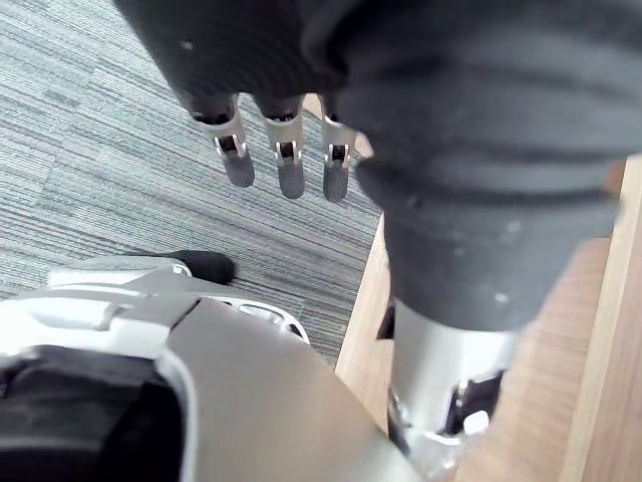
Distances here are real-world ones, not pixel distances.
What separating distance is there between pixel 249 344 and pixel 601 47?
8.5 centimetres

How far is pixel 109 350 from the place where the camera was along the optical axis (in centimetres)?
9.6

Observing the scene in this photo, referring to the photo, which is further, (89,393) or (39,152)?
(39,152)

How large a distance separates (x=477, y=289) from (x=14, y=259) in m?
0.663

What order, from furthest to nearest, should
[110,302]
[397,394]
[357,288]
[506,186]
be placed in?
[357,288] > [110,302] > [397,394] > [506,186]

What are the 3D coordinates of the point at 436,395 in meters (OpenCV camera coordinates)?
(0.021, 0.029, 0.061)

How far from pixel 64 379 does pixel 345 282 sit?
63.0 cm

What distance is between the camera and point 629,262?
0.993 feet

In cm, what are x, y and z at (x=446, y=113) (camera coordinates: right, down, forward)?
(1.6, -1.8, 4.1)

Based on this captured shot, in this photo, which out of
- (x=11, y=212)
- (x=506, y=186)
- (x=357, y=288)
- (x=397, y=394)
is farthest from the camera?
(x=357, y=288)

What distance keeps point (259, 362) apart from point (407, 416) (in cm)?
3.7

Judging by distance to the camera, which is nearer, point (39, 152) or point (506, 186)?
point (506, 186)

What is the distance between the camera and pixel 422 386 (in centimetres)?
6.2

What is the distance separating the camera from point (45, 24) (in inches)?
18.77

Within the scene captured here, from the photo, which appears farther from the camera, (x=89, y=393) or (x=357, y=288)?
(x=357, y=288)

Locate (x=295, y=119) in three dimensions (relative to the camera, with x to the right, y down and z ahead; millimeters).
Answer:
(-14, -52, 122)

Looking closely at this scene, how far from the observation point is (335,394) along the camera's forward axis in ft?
0.272

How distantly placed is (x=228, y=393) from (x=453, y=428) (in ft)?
0.157

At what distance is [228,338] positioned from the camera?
7.8cm

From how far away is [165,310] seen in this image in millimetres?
75

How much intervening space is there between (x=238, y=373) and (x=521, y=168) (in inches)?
2.63

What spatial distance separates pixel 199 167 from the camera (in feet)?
1.878

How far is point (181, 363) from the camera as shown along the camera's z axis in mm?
64
